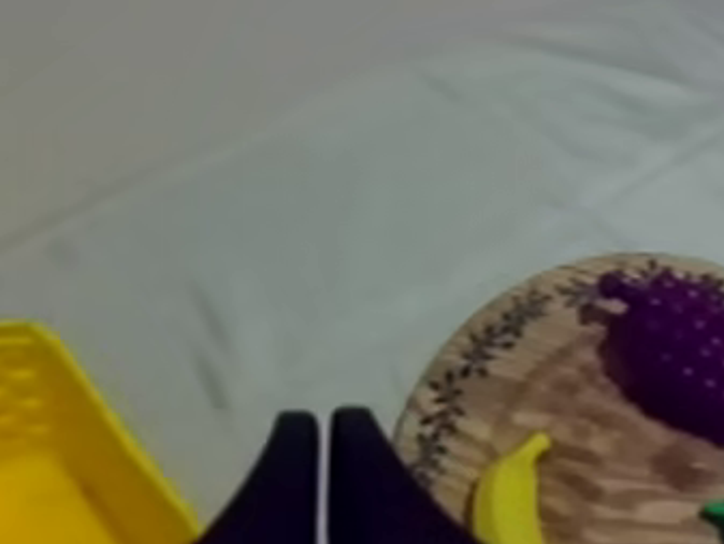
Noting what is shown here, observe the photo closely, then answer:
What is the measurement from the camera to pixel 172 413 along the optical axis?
50.0 cm

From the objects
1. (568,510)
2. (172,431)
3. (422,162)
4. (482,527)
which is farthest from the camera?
(422,162)

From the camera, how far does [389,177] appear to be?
611 millimetres

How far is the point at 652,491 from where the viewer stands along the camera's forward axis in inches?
17.69

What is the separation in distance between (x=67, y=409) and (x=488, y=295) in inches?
10.79

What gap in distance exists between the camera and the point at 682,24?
28.13 inches

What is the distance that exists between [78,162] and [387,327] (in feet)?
0.846

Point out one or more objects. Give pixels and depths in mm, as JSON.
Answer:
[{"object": "bare pale wall", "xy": [117, 9], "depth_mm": 523}]

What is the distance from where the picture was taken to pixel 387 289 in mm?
551

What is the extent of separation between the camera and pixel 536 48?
698 millimetres

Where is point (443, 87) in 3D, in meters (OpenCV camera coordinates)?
(0.068, -0.151, 0.671)

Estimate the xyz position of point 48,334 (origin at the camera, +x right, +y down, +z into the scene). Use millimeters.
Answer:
(-159, 32, 403)

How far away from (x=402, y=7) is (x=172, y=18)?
0.642 feet

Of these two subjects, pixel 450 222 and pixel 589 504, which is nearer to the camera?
pixel 589 504

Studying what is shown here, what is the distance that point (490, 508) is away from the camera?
0.416 m

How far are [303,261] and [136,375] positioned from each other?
13.8 cm

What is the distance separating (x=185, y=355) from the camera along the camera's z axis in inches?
20.69

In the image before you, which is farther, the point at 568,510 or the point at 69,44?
the point at 69,44
